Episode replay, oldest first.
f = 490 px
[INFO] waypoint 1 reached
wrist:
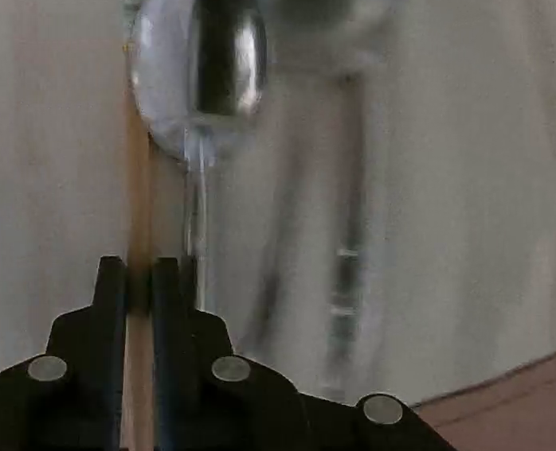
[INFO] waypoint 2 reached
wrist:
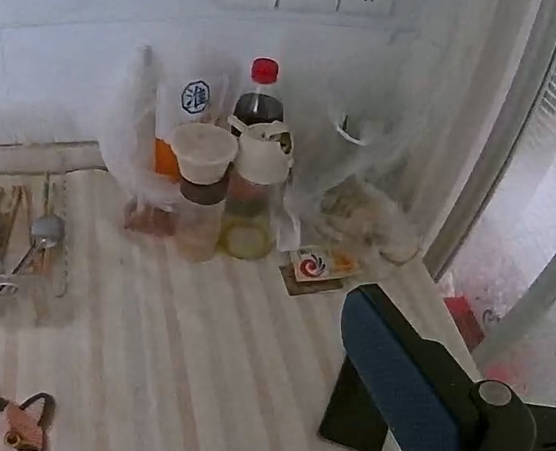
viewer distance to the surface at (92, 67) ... 0.545 m.
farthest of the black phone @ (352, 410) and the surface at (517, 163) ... The surface at (517, 163).
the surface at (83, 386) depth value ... 0.447 m.
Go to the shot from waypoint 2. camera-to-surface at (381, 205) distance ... 0.622 m.
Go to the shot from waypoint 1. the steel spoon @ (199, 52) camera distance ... 0.100 m.
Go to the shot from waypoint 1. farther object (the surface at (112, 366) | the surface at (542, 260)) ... The surface at (542, 260).
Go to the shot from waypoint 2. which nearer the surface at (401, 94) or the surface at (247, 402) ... The surface at (247, 402).
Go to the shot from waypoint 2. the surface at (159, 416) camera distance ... 0.448 m.
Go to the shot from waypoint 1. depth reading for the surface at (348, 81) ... 0.124 m.
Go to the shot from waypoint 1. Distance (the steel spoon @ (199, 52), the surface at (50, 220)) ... 0.055 m.
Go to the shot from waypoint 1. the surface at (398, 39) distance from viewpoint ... 0.126 m.
